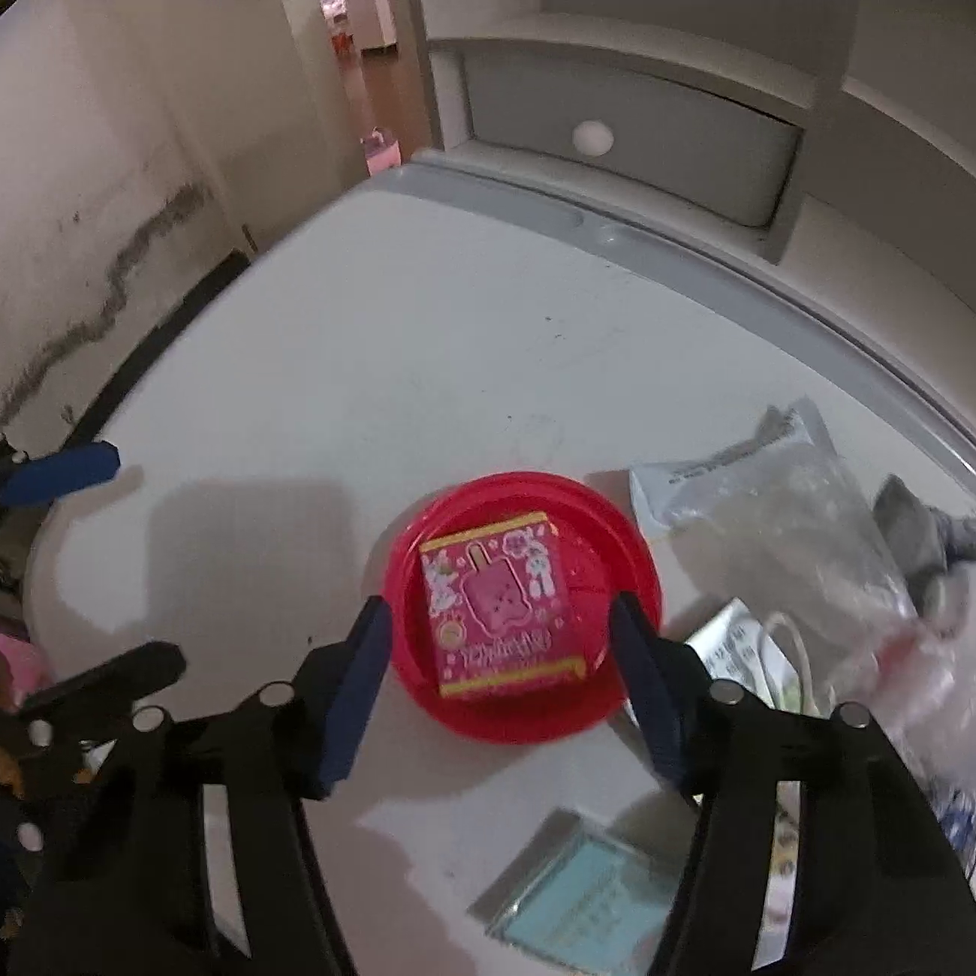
1. Measure the width of the pink ice-pop box at 500,618 from the image. [meters] Return JSON.
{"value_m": 0.042}
2. How much distance lies between the pink ice-pop box at 500,618 and the red plate at 604,554, point to point? [meters] Return JSON.
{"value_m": 0.041}
3. depth from camera for the red plate at 604,554
[meters] Return JSON.
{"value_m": 0.148}
